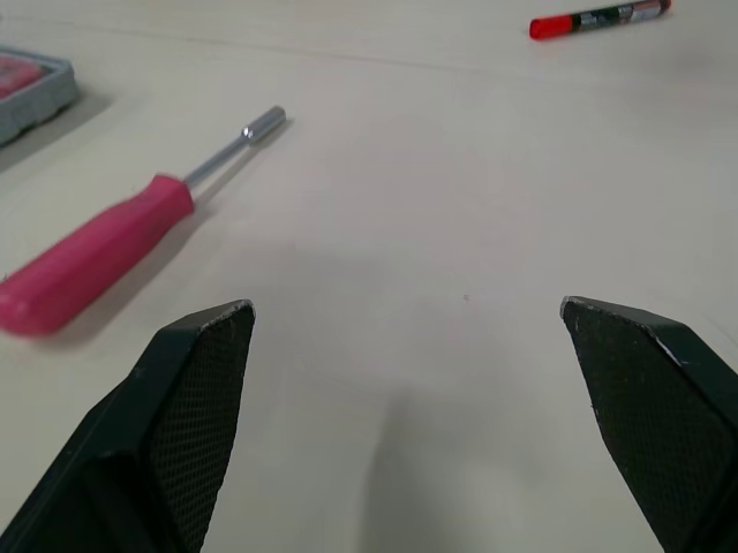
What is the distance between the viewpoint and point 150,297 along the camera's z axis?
0.157 metres

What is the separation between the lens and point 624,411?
78mm

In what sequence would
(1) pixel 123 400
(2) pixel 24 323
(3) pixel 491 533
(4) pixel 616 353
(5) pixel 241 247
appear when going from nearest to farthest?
(1) pixel 123 400 → (4) pixel 616 353 → (3) pixel 491 533 → (2) pixel 24 323 → (5) pixel 241 247

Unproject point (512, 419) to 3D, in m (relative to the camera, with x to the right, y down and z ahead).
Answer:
(0.039, 0.038, 0.122)

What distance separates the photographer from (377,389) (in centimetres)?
13.1

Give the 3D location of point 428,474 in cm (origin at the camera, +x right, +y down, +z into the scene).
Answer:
(1.5, 5.1, 11.7)

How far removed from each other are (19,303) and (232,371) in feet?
0.328

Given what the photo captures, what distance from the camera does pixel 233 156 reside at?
0.218m

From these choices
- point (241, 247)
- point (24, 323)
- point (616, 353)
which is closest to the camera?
point (616, 353)

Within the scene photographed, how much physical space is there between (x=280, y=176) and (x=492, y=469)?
15.1 cm

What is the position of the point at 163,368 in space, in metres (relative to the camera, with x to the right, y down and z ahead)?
(-0.030, 0.013, 0.065)

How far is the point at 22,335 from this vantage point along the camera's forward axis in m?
0.144

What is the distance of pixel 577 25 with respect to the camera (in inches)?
12.98

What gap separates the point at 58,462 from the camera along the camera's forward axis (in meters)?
0.056

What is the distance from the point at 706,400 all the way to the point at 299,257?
0.439 ft

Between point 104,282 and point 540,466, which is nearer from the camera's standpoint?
point 540,466

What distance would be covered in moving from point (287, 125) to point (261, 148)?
25 millimetres

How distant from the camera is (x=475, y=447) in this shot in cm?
12.0

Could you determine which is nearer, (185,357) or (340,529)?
(185,357)

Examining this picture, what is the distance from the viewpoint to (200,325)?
7.6cm

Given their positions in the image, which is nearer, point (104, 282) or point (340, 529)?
point (340, 529)

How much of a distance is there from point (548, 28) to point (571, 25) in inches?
0.89

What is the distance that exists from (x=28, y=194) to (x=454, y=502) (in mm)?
214
